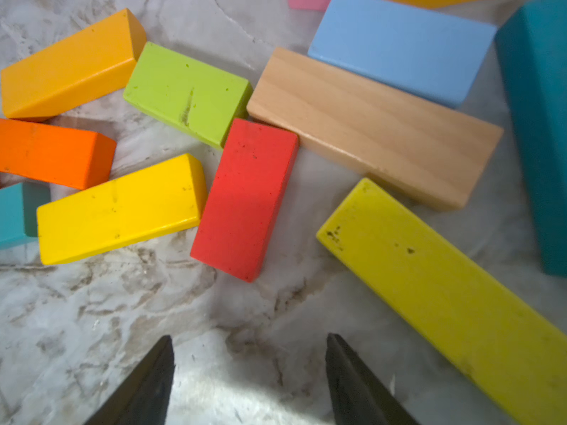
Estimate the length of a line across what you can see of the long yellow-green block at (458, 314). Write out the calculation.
Actual size ≈ 2.8 cm
Edge pixels: (434, 346), (490, 275)
Size in the image = √((490 − 434)² + (346 − 275)²) = 90 px
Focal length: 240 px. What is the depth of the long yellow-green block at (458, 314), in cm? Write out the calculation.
Depth = focal length × actual size / size in the image = 240 × 2.8 / 90 = 7.5 cm
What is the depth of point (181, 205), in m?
0.107
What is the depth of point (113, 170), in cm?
13.4
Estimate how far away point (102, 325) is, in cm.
12.8
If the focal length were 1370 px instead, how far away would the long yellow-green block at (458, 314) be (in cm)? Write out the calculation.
Depth = focal length × actual size / size in the image = 1370 × 2.8 / 90 = 42.6 cm
